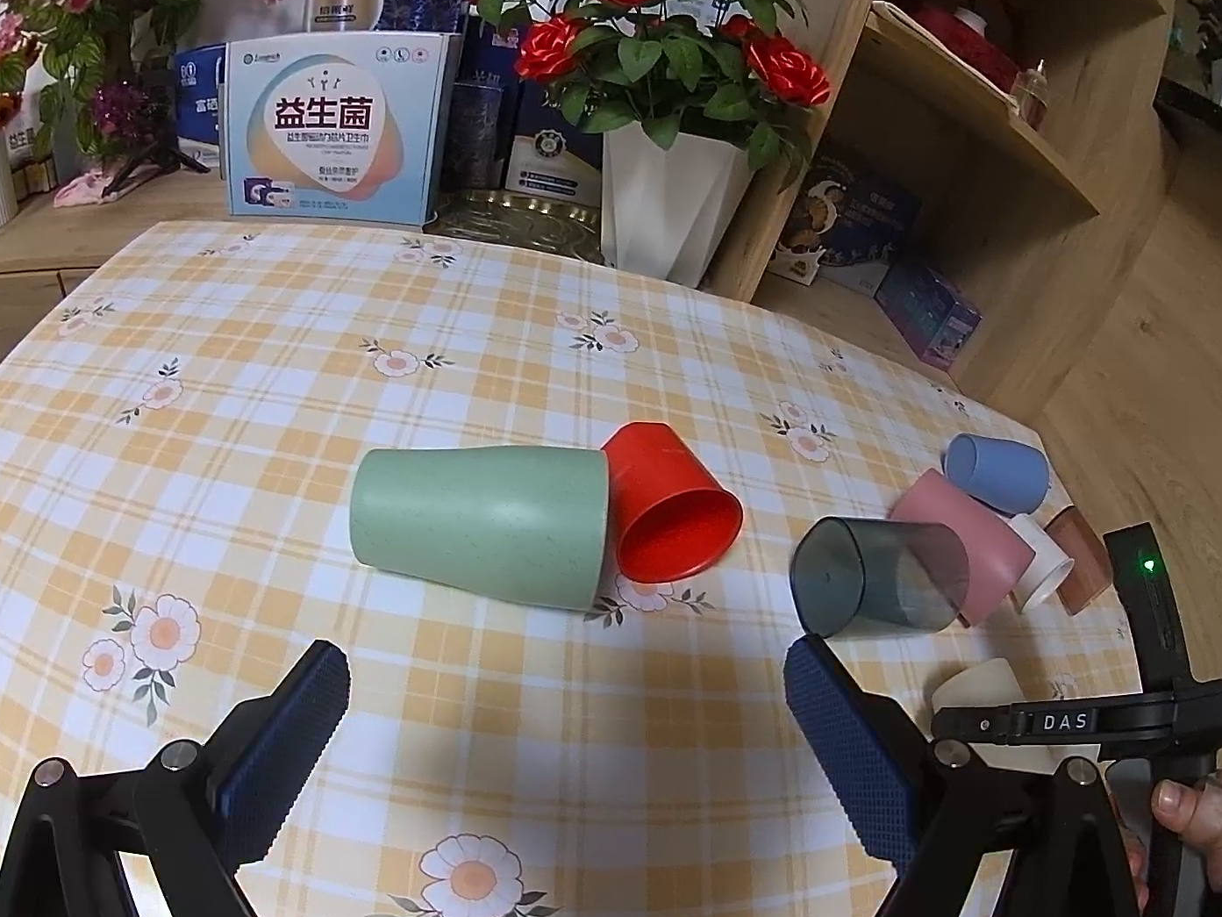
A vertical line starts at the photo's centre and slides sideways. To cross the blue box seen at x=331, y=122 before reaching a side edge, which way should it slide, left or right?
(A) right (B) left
B
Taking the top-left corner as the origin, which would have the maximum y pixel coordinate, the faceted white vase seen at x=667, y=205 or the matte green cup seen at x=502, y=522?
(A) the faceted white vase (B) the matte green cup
B
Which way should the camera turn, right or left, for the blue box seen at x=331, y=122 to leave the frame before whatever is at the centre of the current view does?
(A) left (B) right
B
